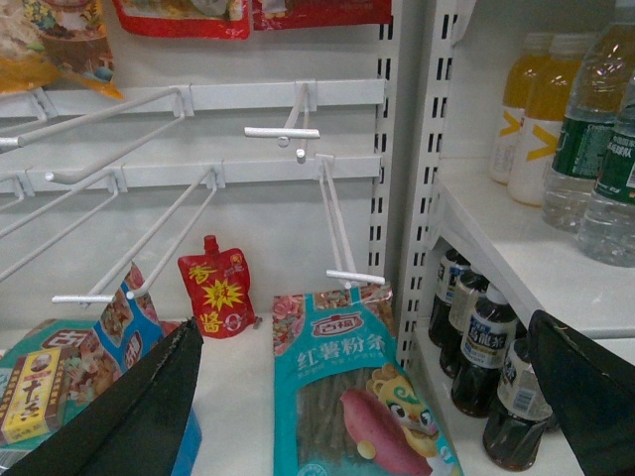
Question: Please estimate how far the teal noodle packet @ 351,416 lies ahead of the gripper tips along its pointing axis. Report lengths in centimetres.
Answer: About 21.4 centimetres

